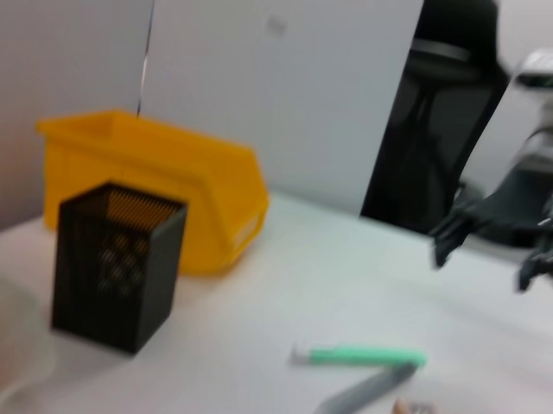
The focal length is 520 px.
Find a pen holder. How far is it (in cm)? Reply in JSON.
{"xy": [119, 233], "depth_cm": 40.2}
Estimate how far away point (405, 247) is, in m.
0.867
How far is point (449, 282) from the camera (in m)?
0.756
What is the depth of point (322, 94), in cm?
81.5
